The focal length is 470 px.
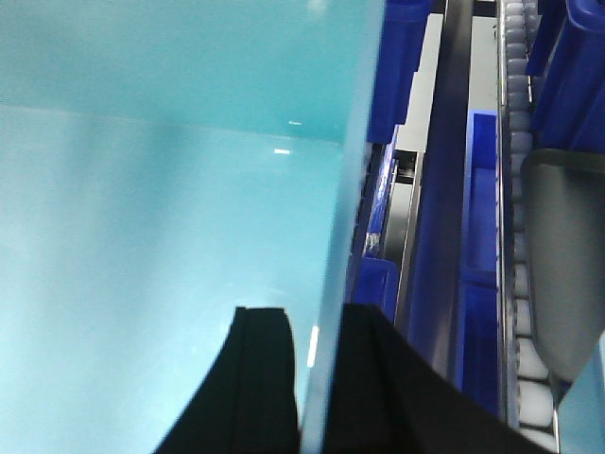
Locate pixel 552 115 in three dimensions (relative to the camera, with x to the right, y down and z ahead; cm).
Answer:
(24.9, -9.5, 47.0)

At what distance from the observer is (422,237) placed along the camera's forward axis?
41.8 centimetres

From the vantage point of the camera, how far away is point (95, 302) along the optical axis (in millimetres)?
200

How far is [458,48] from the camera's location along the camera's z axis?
23.36 inches

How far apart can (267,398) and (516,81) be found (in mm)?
622

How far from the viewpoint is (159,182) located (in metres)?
0.217

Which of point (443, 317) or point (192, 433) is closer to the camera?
point (192, 433)

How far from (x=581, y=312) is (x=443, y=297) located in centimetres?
12.2

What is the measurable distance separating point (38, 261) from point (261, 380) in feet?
0.524

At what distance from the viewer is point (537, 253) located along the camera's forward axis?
438 mm

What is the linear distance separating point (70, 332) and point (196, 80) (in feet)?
0.450

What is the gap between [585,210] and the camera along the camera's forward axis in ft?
1.516

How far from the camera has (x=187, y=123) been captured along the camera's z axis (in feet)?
0.764

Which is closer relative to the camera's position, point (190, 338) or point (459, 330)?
point (190, 338)

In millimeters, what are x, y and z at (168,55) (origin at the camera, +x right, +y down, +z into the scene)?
(-68, -80, 241)

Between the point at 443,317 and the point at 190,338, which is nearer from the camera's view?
the point at 190,338

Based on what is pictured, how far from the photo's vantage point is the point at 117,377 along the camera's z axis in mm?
195

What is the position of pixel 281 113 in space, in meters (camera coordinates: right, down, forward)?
(-0.011, -0.051, 0.246)

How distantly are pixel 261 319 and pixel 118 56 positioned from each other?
19.7 cm

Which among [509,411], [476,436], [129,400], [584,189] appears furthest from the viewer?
[584,189]

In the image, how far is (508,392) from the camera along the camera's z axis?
0.357 m

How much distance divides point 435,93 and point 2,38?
435 millimetres

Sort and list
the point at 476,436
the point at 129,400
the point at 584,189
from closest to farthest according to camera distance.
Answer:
the point at 476,436 < the point at 129,400 < the point at 584,189
